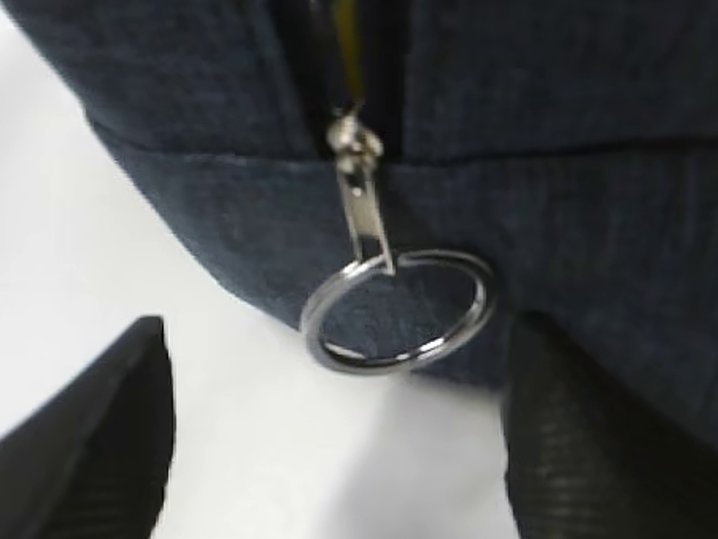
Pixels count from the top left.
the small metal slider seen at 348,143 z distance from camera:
10cm
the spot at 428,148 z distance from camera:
10cm
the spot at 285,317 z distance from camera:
15cm
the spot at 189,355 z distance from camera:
20cm
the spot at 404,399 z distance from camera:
18cm
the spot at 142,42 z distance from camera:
9cm
